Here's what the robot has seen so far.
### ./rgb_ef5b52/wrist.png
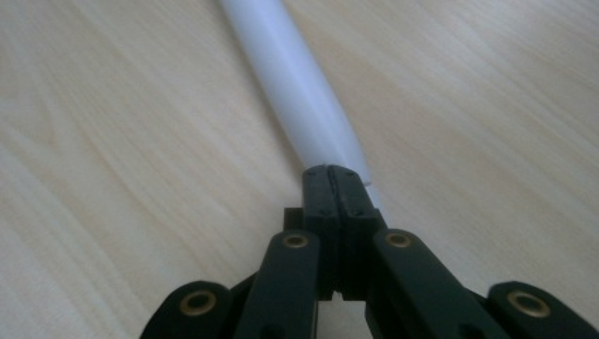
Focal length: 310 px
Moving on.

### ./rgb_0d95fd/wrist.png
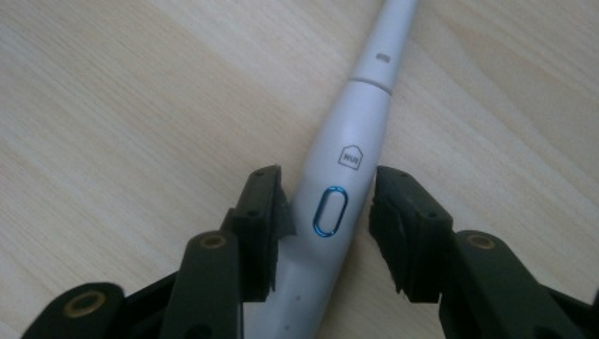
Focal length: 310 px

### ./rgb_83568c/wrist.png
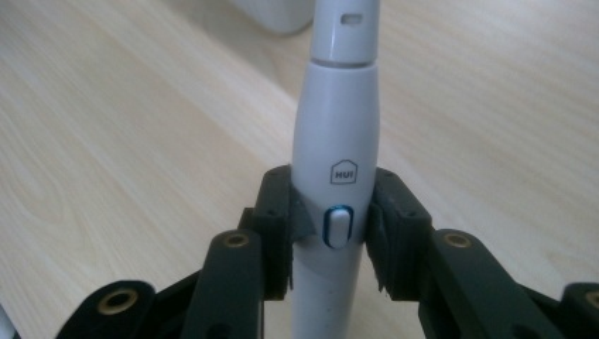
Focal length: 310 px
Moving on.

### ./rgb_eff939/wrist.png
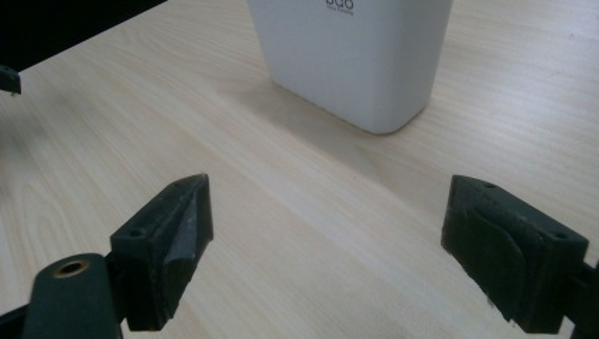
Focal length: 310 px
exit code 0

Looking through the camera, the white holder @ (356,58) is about 18.6 cm away.
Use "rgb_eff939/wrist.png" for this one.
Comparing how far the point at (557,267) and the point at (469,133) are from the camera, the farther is the point at (469,133).
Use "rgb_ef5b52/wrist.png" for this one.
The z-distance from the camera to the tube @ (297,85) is 11.1 cm.
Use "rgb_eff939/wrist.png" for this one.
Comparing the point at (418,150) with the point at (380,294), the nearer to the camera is the point at (380,294).
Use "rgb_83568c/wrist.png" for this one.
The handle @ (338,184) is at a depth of 8.2 cm.
